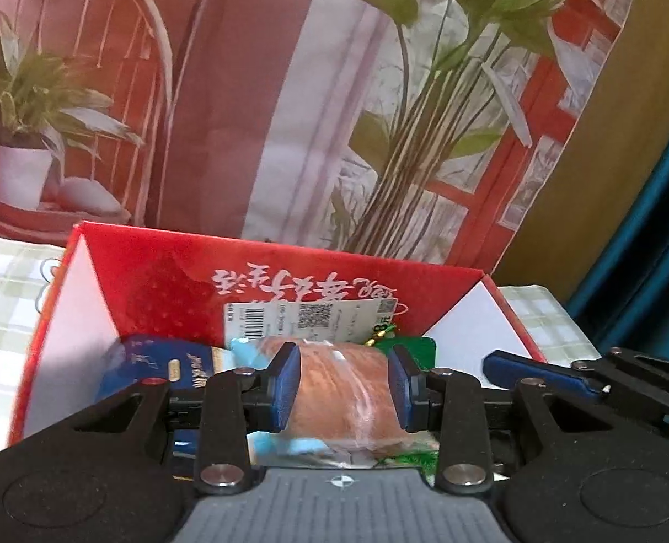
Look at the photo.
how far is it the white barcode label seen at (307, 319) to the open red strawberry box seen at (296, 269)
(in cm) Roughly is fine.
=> 5 centimetres
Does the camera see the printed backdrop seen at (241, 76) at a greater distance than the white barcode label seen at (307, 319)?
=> yes
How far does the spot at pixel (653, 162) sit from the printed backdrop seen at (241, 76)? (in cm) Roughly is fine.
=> 71 centimetres
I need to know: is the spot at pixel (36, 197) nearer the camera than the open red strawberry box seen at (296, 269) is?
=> no
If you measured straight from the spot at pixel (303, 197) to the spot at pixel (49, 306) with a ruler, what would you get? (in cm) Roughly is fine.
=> 37 centimetres
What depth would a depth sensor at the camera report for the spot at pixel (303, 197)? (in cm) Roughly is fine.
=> 51 centimetres
